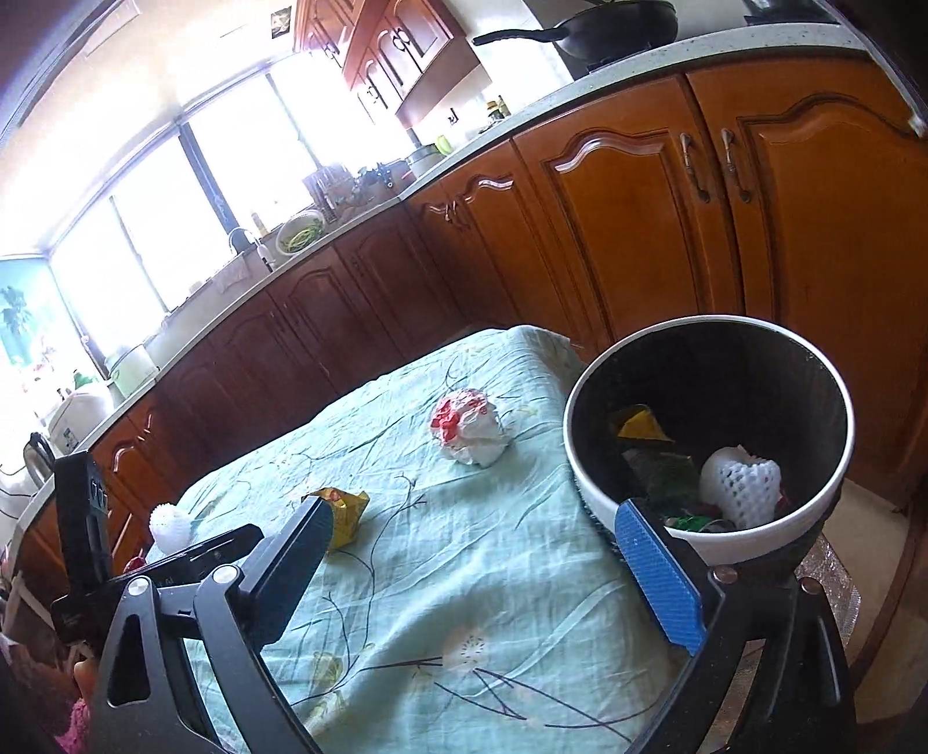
- Is the white-and-red plastic bag at (465,425) narrow enough for the jaws at an opening of 80mm? (Y/N)
- Y.
- To move the white-and-red plastic bag at (465,425) onto the spot where the yellow wrapper scrap at (346,506) is, which way and how far in camera left/right, up/down and forward/back?
- 101mm to the left, 71mm down and 15mm forward.
